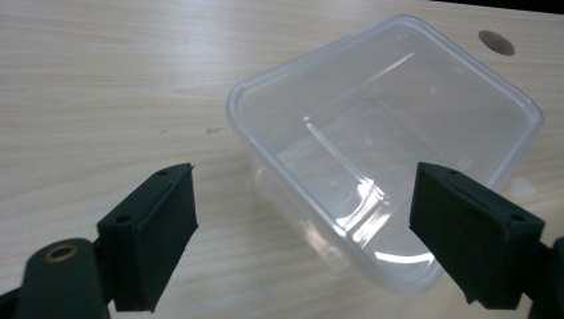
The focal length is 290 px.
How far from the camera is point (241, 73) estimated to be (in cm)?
24.0

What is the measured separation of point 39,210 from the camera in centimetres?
15.3

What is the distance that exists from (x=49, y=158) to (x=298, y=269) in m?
0.16

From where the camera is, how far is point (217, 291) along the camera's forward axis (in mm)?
151

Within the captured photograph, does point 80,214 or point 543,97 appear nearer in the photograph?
point 80,214

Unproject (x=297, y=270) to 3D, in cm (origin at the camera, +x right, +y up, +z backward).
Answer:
(0.9, -6.3, -16.5)

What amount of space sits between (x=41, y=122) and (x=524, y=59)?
500mm

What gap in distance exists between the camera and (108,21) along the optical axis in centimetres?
23.9

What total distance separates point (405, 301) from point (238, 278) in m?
0.10

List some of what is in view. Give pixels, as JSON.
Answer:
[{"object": "clear rectangular plastic container", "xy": [391, 140]}]

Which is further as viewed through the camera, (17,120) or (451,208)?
(17,120)

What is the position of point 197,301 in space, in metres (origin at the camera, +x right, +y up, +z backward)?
(-0.043, -0.072, -0.147)

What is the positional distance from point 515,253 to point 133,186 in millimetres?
177

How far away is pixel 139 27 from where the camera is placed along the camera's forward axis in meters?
0.24

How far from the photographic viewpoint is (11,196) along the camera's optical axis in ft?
0.51

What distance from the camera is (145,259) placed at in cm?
6.8

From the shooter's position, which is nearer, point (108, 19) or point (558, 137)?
point (108, 19)

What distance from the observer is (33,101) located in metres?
0.19
